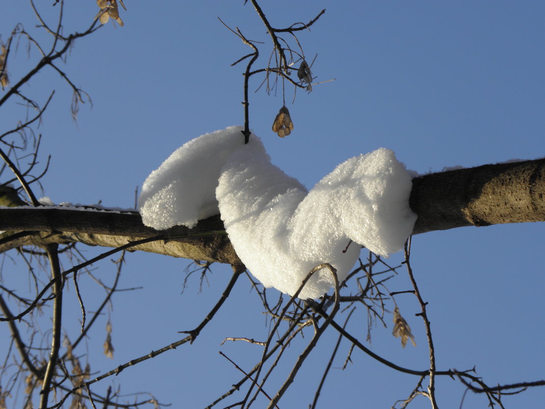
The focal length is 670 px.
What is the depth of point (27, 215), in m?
0.95
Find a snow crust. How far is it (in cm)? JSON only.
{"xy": [283, 208], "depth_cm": 79.6}
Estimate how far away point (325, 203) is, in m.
0.74
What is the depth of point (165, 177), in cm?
87.8
